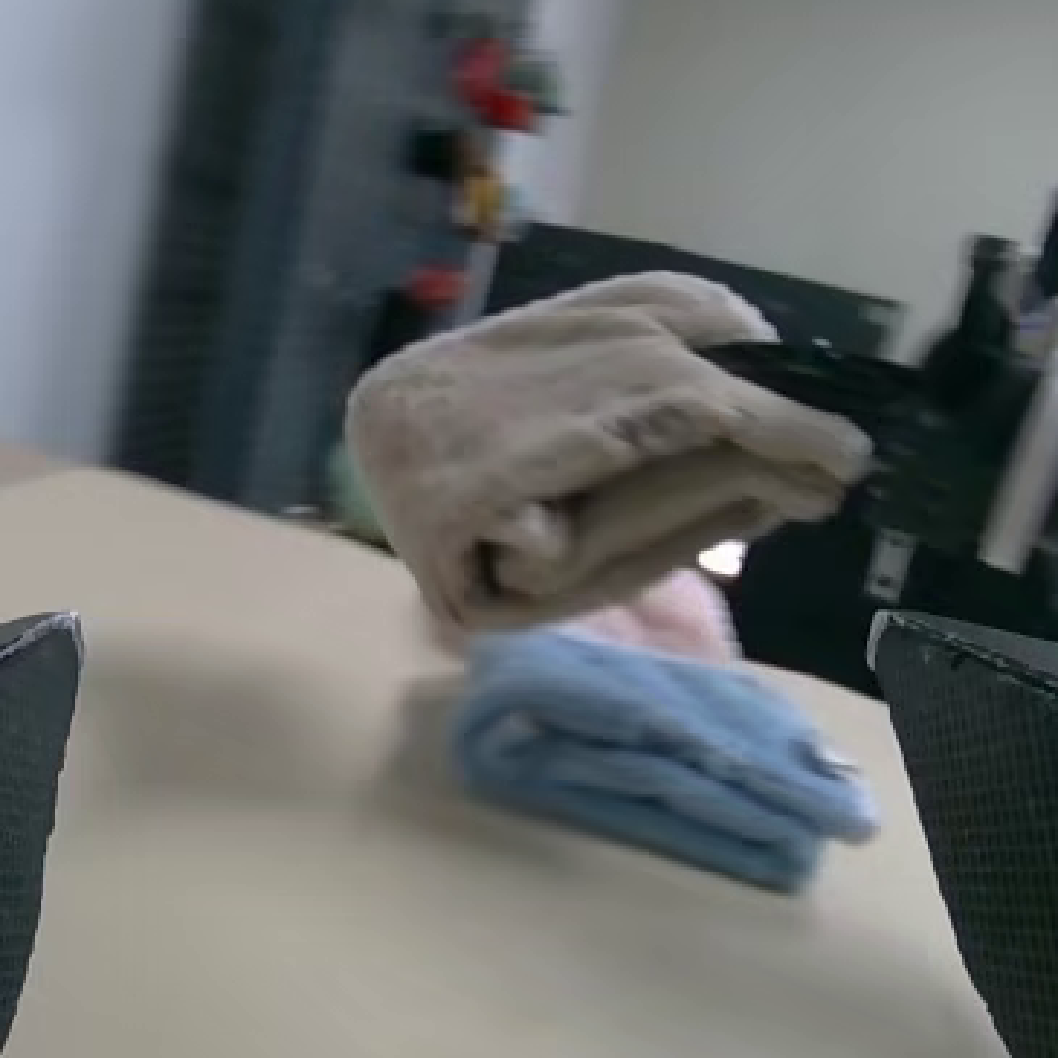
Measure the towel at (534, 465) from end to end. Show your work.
Real size ≈ 12.5 cm
Edges: (377, 518), (762, 389)
Apparent size = √((762 − 377)² + (518 − 389)²) = 406 px
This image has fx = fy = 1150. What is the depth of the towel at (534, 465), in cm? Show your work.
Distance = focal length × real size ÷ apparent size = 1150 × 12.5 ÷ 406 = 35.4 cm
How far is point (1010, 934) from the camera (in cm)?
7.9
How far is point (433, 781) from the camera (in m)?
0.43
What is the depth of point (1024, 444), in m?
0.32
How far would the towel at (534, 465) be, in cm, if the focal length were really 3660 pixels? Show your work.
Distance = focal length × real size ÷ apparent size = 3660 × 12.5 ÷ 406 = 112.7 cm
